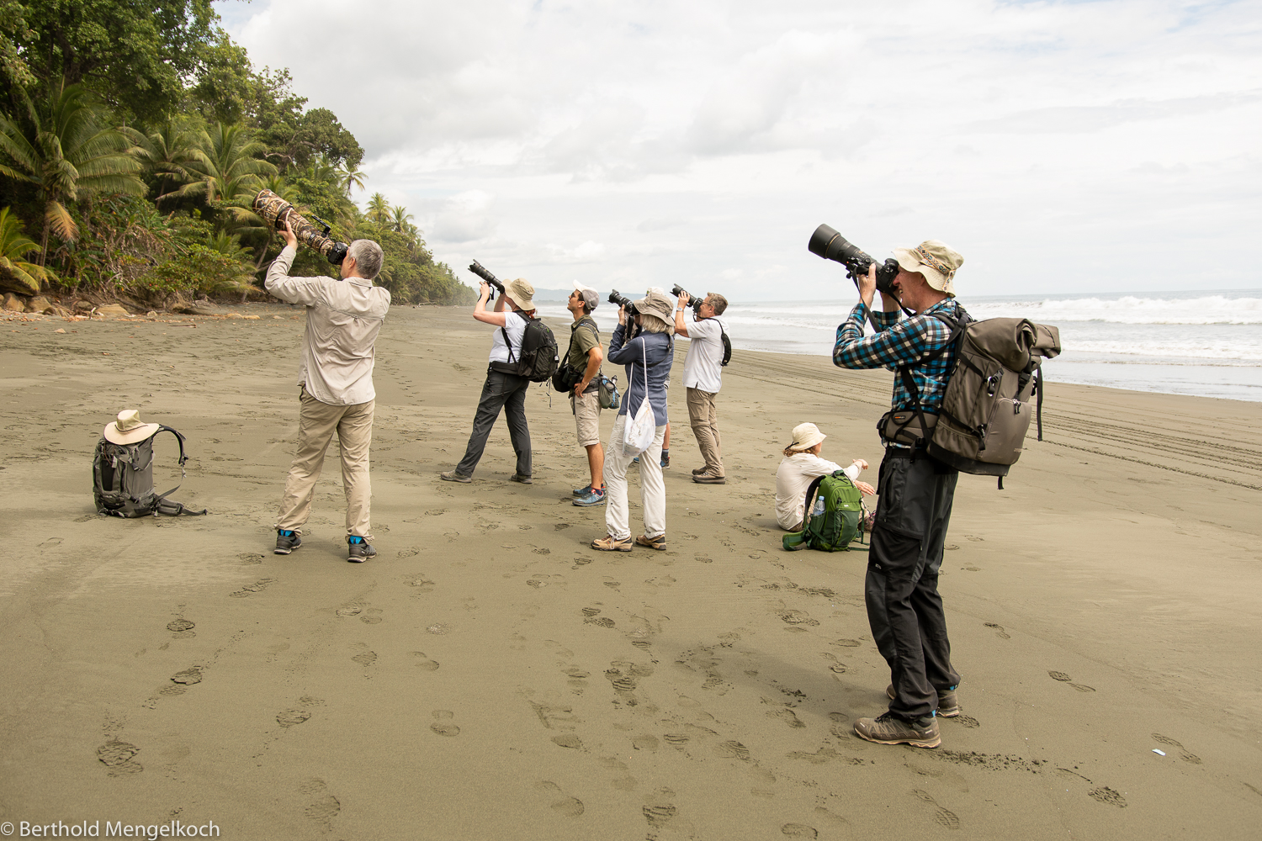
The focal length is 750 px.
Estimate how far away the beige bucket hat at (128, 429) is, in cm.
484.4
